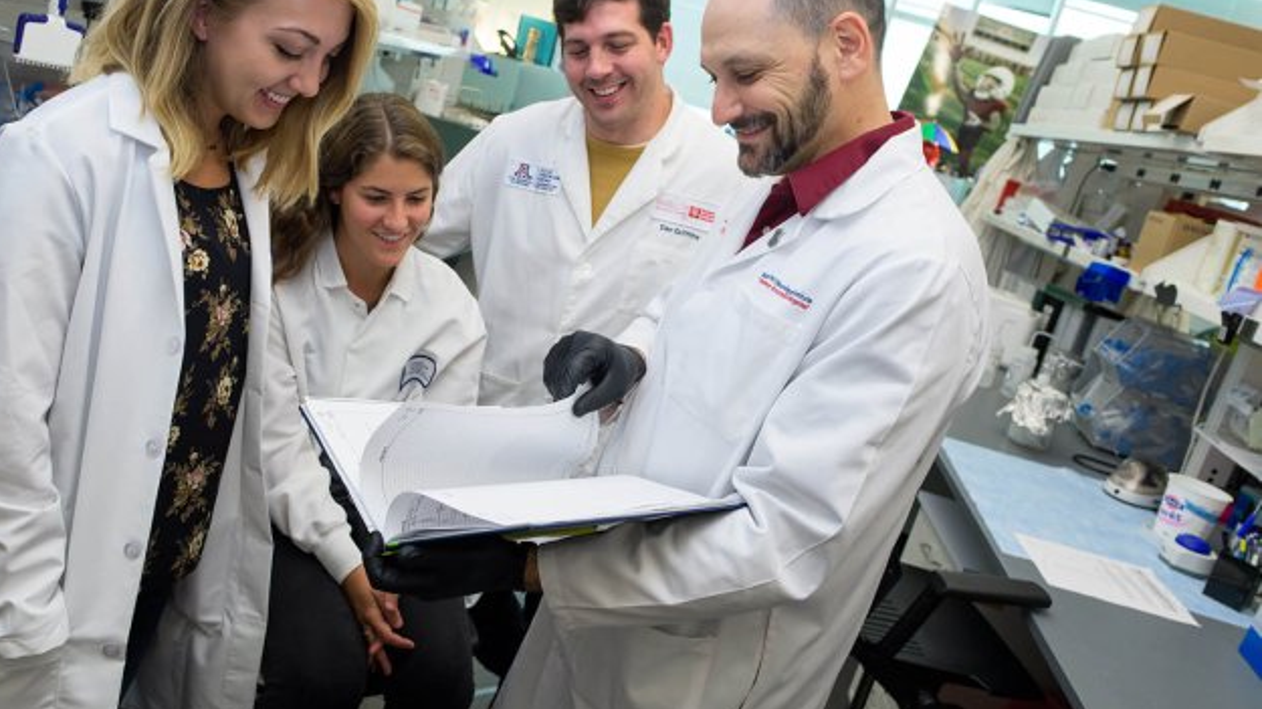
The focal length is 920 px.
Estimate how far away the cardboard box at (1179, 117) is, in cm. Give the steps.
Endpoints: (1130, 129), (1239, 103)
True size ≈ 29.2 cm
Size in pixels = √((1239 - 1130)² + (129 - 103)²) = 112 px
Distance from the camera = focal length · true size / size in pixels = 920 · 29.2 / 112 = 239.9 cm
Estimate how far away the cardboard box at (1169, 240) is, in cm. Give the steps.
Endpoints: (1129, 267), (1210, 223)
True size ≈ 26.0 cm
Size in pixels = √((1210 - 1129)² + (267 - 223)²) = 92 px
Distance from the camera = focal length · true size / size in pixels = 920 · 26.0 / 92 = 260.0 cm
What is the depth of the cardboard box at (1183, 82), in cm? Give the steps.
Endpoints: (1114, 87), (1252, 90)
True size ≈ 39.2 cm
Size in pixels = √((1252 - 1114)² + (90 - 87)²) = 138 px
Distance from the camera = focal length · true size / size in pixels = 920 · 39.2 / 138 = 261.3 cm
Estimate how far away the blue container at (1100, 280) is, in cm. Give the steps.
Endpoints: (1078, 275), (1123, 295)
True size ≈ 14.9 cm
Size in pixels = √((1123 - 1078)² + (295 - 275)²) = 49 px
Distance from the camera = focal length · true size / size in pixels = 920 · 14.9 / 49 = 279.8 cm
